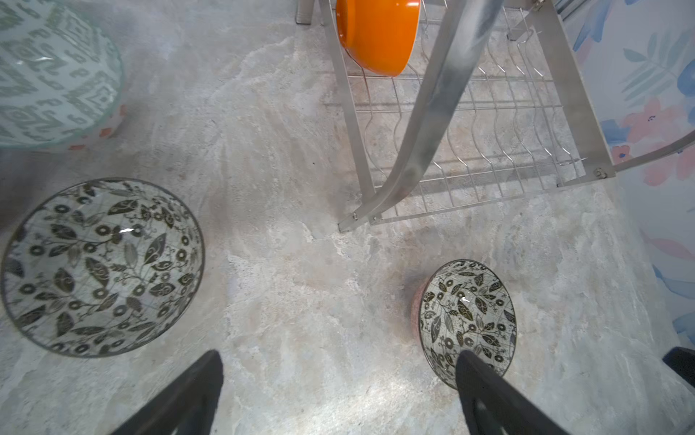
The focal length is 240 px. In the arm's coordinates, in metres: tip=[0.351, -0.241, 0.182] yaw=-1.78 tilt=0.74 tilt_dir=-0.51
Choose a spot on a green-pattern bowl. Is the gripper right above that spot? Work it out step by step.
Green-pattern bowl: pixel (56, 72)
Going straight down, the gripper lands at: (297, 315)
Error right in the picture ≈ -0.226 m
Error up in the picture ≈ 0.206 m
Picture right, in the arm's axes = (cos(yaw), sin(yaw)) = (cos(-1.78), sin(-1.78)) = (-0.208, -0.978)
Picture up, in the arm's axes = (-sin(yaw), cos(yaw)) = (0.978, -0.208)
Move = error right · picture right + error up · picture up = -0.226 · (-0.208, -0.978) + 0.206 · (0.978, -0.208) = (0.248, 0.178) m
Target = tip + move = (0.351, -0.241) + (0.248, 0.178) = (0.599, -0.063) m
Length of the move = √(0.248² + 0.178²) = 0.305 m
Lined up (within 0.02 m)? 0.305 ≥ 0.02, so no
